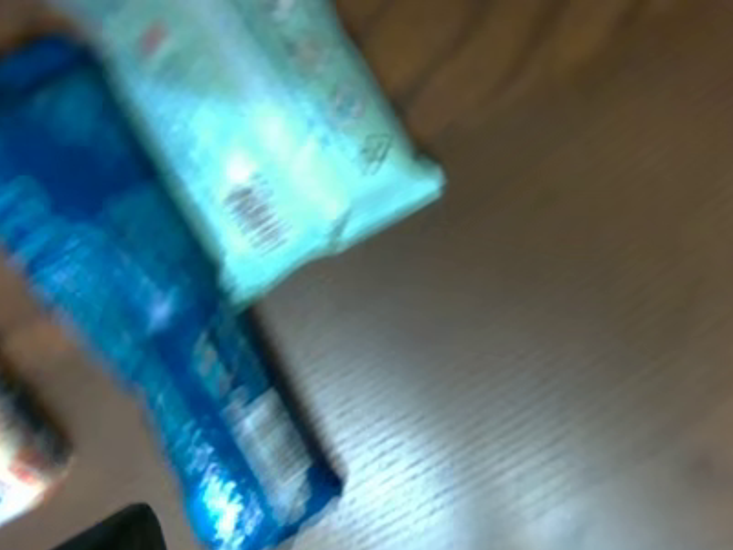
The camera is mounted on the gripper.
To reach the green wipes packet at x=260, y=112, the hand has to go left.
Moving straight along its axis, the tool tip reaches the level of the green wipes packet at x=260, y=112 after 4.7 inches.
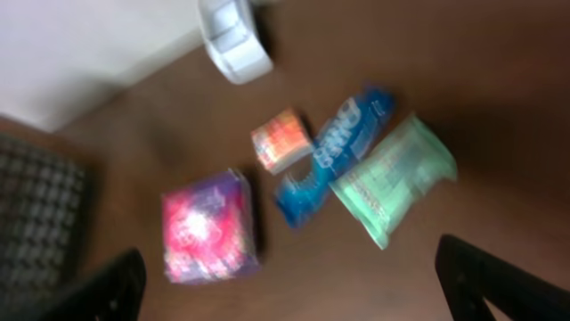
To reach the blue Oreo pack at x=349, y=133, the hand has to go right.
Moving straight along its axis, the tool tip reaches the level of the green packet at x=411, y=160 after 7.8 inches.
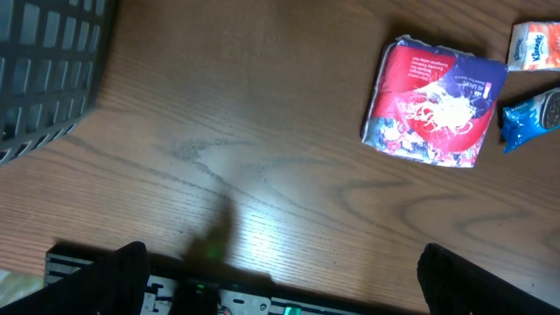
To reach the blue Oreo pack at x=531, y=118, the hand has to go right.
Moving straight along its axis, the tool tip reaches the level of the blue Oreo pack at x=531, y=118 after 10.4 inches.
